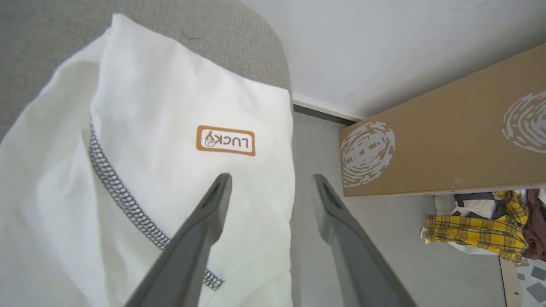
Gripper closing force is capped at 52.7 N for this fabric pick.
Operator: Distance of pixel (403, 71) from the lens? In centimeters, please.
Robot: 51.7 cm
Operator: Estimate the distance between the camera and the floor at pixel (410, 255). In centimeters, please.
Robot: 79.1 cm
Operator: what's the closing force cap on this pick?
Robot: The closing force is capped at 52.7 N.
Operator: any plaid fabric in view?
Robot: Yes, there's some plaid fabric at the right side of the photo.
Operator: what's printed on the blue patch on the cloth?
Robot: The patch is actually brown or tan, and it reads LUCKY.
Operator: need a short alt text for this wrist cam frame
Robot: Two dark gripper fingers over a piece of cloth on a grey surface, with a cardboard box off to the right.
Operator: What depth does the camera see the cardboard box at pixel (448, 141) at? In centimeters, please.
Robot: 49.0 cm
